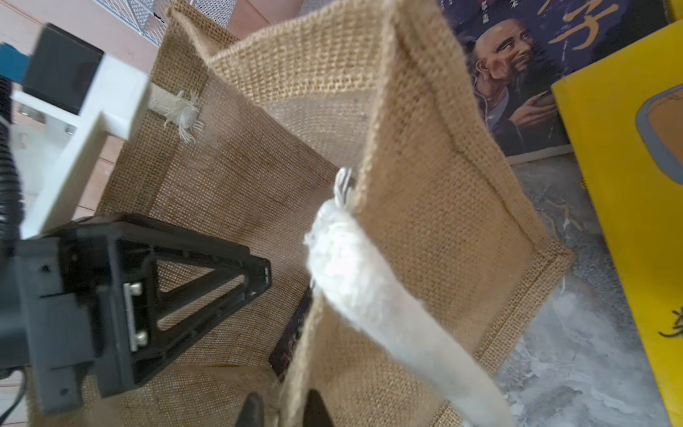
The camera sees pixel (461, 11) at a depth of 13.3 inches.
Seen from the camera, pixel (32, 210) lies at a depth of 4.3 inches.
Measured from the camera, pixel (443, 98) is 3.7 inches away.
